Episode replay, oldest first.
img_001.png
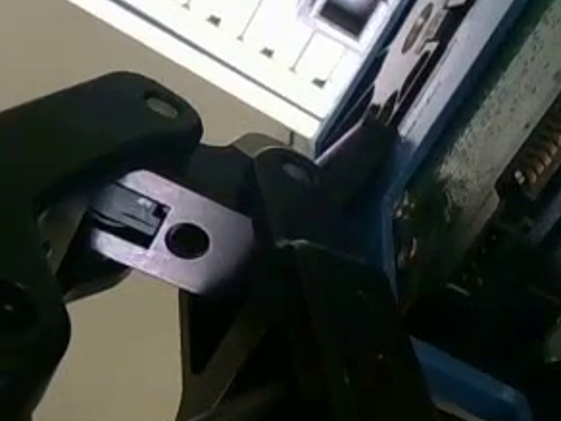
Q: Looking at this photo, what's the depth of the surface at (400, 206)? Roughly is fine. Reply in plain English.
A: About 134 millimetres from the camera.
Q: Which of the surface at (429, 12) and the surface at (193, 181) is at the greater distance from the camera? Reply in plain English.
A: The surface at (429, 12) is further.
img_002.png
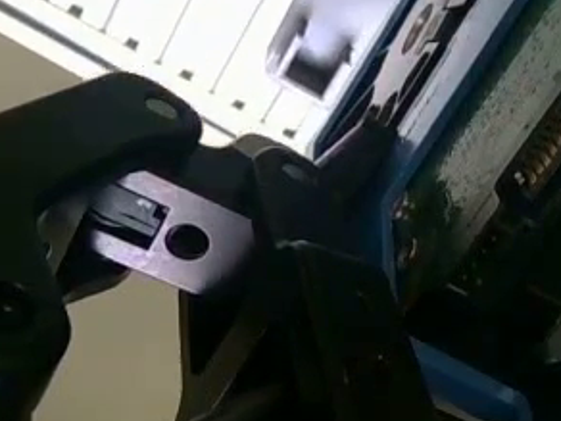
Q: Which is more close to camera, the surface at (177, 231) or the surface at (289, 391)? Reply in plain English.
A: I'd say the surface at (289, 391).
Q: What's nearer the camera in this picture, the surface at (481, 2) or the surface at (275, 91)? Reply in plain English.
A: Looks like the surface at (481, 2).
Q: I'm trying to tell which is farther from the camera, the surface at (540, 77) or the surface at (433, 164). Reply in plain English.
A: The surface at (433, 164) sits farther back.
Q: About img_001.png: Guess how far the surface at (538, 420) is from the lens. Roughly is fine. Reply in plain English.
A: That's 101 millimetres.
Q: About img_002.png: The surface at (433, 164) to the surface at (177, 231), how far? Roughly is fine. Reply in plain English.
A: About 46 millimetres, straight-line.
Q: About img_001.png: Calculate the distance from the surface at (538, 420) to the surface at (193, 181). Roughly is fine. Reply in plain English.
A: I'd say 59 millimetres.
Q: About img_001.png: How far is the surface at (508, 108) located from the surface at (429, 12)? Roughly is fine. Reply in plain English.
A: 68 millimetres or so.
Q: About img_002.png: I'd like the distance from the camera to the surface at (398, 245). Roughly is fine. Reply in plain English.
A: Depth: 128 millimetres.
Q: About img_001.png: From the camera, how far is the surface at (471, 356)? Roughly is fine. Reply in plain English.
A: About 114 millimetres from the camera.
